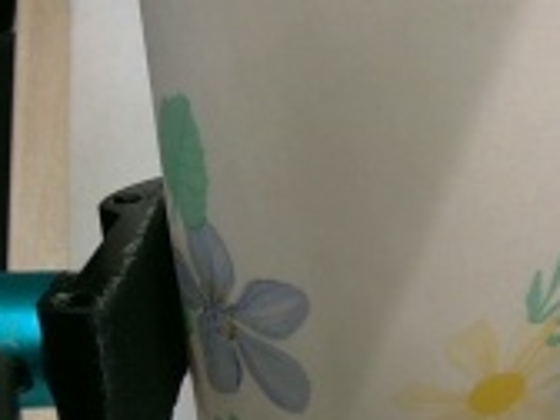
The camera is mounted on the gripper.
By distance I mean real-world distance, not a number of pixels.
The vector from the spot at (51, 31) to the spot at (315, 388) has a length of 16.4 cm.
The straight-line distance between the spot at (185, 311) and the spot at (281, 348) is 1.8 cm.
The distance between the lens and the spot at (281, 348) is 7.8 cm.
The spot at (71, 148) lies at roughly 19.3 cm from the camera.
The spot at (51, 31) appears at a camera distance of 21.1 cm.
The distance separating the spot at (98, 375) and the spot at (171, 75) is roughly 3.1 cm.
